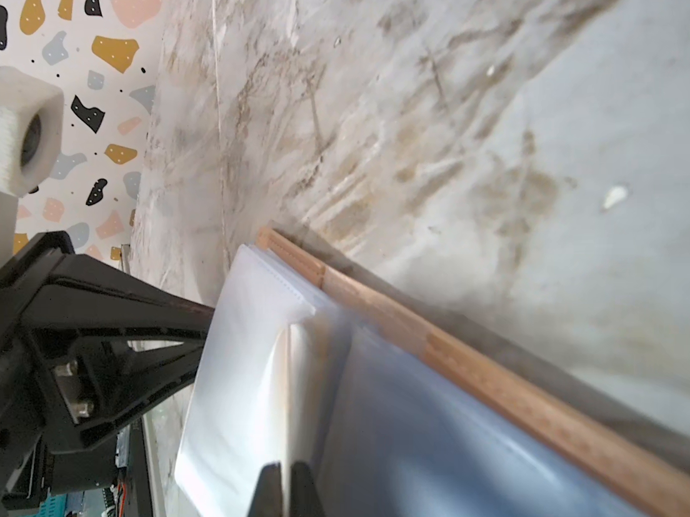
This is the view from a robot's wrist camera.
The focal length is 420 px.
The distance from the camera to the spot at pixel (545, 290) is eight centimetres.
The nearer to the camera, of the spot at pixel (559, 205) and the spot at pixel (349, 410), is the spot at pixel (559, 205).
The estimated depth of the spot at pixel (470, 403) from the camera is nine centimetres.
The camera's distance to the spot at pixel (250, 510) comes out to eight centimetres.
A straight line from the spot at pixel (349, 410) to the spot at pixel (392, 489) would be two centimetres long.
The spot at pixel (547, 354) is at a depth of eight centimetres.
